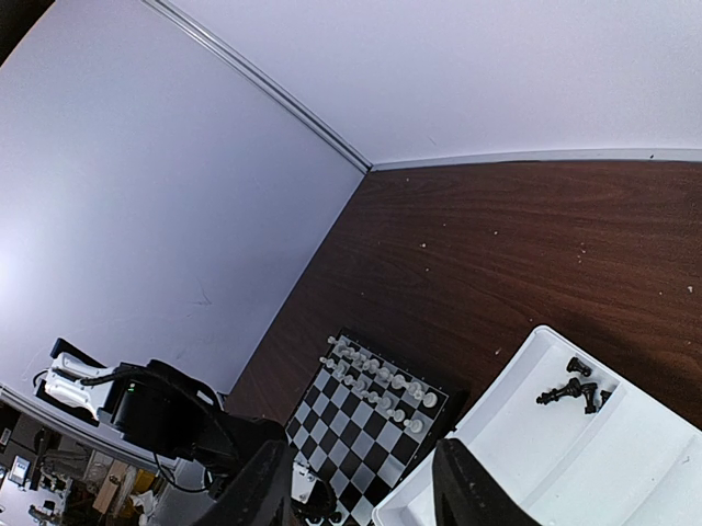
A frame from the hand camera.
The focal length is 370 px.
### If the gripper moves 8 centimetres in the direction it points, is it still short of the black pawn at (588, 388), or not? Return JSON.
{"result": true}

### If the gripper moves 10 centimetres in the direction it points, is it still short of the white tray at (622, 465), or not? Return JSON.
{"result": false}

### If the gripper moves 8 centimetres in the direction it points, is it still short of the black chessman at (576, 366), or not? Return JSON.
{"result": true}

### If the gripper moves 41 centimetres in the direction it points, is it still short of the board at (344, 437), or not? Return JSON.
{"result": false}

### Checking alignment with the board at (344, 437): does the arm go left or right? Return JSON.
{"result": "left"}

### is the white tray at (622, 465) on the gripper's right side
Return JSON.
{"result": true}

